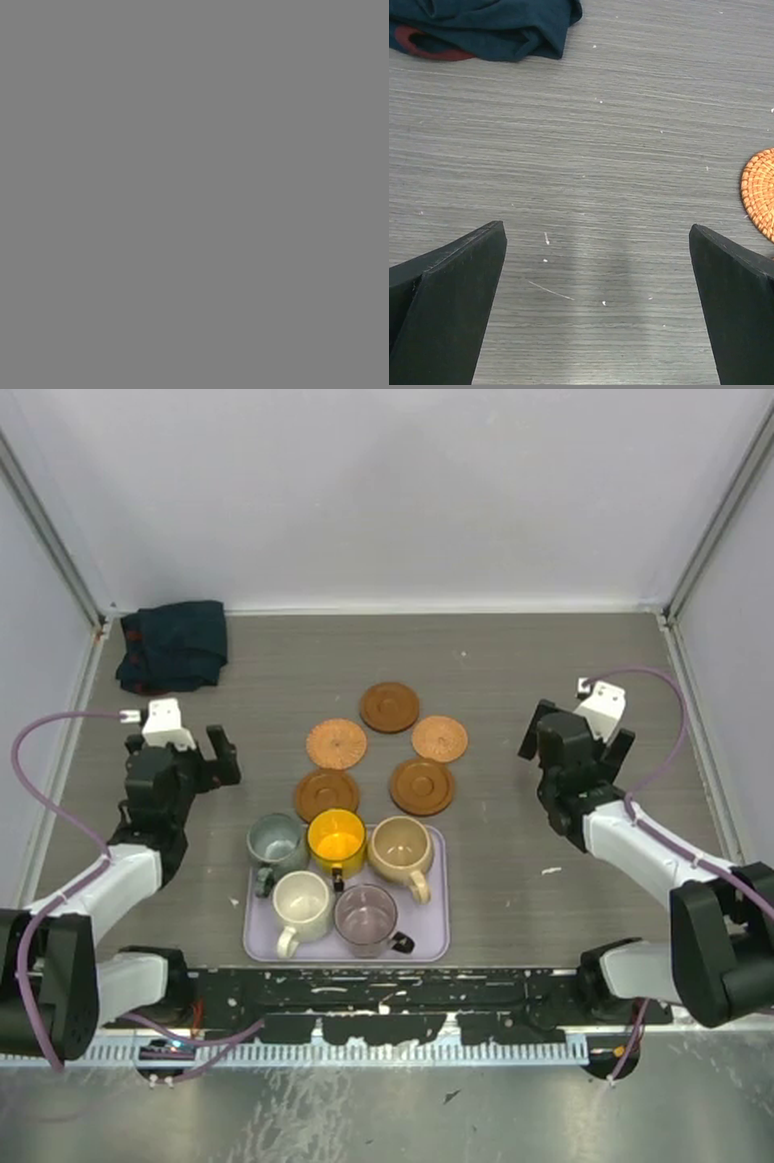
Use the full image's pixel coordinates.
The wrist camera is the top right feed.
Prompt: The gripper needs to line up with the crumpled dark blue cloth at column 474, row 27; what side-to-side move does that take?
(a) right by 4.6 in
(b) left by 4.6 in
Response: b

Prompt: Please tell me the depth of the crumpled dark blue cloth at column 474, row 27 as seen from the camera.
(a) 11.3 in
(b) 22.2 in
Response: a

